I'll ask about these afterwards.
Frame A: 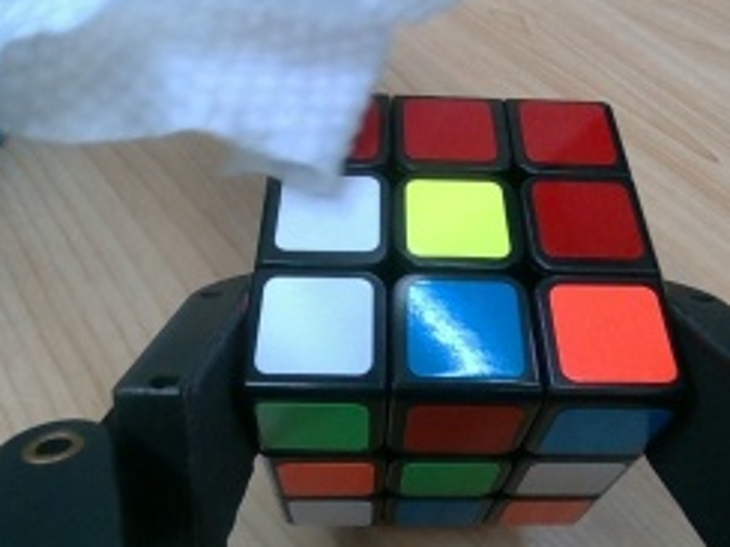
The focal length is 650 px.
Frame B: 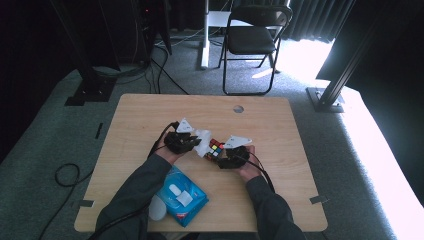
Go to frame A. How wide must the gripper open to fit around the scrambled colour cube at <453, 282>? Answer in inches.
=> Roughly 2.0 inches.
